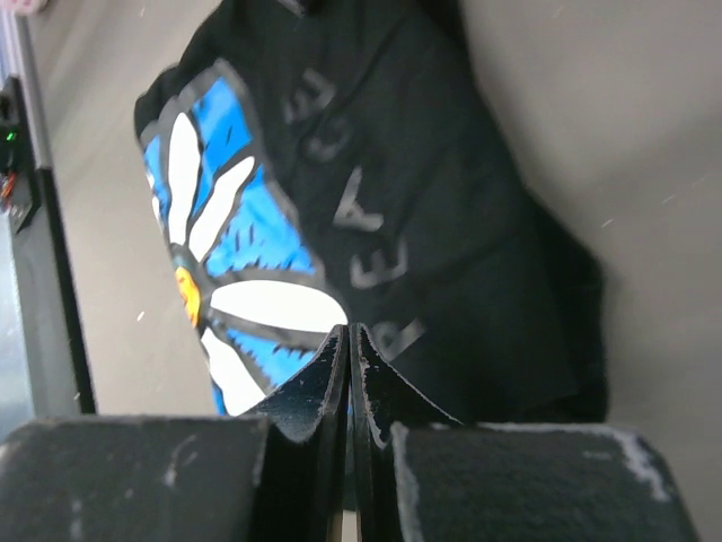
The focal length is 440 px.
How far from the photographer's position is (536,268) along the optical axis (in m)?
0.14

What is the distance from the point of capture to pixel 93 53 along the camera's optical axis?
427 mm

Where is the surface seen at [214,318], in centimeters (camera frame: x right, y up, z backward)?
(-7.7, -2.3, -23.4)

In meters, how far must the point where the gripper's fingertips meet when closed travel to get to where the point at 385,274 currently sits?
0.03

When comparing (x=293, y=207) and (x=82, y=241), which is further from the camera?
(x=82, y=241)

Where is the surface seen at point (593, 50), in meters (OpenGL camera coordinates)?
(0.081, 0.078, -0.152)

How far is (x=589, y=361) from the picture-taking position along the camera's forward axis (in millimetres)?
149

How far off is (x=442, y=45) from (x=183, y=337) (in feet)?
0.85

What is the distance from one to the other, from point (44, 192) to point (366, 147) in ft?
1.59

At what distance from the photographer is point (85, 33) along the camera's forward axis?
438 millimetres

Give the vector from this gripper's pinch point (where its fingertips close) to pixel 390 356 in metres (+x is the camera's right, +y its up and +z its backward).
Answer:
(0.015, -0.011, -0.020)

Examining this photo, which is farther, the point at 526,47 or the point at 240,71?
the point at 240,71

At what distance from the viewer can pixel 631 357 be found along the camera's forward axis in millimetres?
145

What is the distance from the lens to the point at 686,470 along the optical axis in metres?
0.14

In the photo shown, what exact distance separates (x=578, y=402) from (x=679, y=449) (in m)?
0.03

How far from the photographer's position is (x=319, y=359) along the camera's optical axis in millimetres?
110

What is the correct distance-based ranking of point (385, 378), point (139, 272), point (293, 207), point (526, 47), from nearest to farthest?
point (385, 378), point (526, 47), point (293, 207), point (139, 272)

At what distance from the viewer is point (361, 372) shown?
0.10 metres

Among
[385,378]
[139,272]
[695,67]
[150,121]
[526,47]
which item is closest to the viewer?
[385,378]

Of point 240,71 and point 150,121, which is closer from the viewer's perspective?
point 240,71

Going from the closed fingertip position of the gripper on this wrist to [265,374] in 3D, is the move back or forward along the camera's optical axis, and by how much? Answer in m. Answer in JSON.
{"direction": "forward", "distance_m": 0.064}

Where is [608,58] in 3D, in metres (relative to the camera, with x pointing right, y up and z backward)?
(0.085, 0.074, -0.149)

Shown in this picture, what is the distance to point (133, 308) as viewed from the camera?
0.37 metres

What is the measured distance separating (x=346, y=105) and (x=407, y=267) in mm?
76

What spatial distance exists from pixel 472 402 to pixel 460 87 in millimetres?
116

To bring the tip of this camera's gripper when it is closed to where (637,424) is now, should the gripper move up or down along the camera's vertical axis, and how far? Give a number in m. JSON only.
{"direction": "down", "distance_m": 0.029}

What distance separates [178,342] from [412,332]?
0.23 metres
